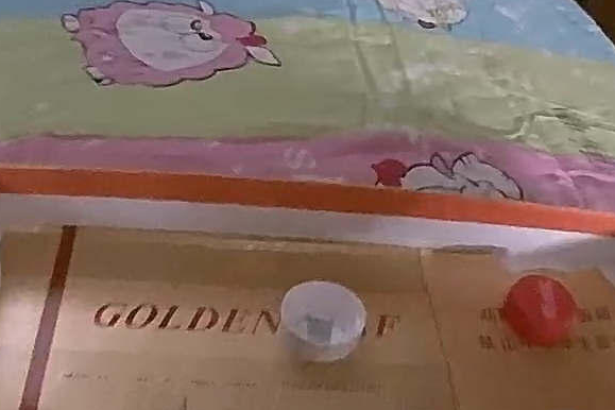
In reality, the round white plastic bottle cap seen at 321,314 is 31 mm wide.
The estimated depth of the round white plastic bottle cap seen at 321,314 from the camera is 235 mm.
